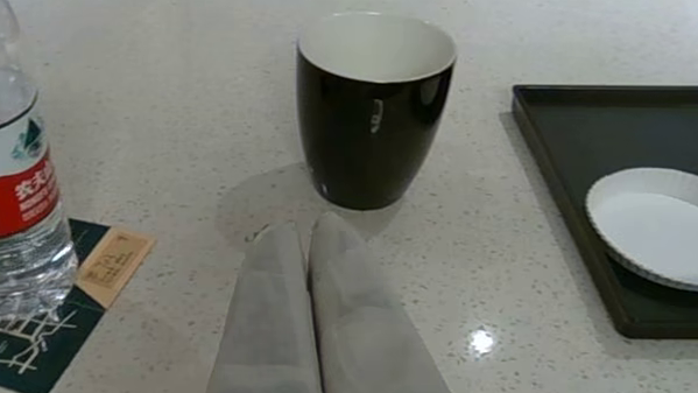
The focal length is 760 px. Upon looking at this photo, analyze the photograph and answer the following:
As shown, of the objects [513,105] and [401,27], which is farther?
[513,105]

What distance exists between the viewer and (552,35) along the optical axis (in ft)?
2.310

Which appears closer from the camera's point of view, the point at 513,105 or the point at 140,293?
the point at 140,293

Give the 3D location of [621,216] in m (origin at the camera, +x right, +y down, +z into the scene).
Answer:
(0.162, 0.014, 0.491)

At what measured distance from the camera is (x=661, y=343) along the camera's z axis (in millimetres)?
416

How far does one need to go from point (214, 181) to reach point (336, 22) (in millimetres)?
123

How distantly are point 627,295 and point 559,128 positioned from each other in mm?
172

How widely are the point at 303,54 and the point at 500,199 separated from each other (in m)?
0.162

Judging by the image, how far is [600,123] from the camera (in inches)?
22.99

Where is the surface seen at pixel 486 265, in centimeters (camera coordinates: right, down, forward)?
(7.7, 4.1, 45.2)

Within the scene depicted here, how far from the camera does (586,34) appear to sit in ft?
2.334

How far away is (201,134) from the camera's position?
0.537m

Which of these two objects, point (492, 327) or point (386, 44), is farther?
point (386, 44)

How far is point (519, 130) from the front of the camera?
1.895ft

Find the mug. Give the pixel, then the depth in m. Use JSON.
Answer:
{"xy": [373, 107], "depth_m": 0.425}

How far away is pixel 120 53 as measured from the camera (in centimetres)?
62.7

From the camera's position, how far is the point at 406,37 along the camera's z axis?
48.7cm

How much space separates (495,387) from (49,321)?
0.228 meters
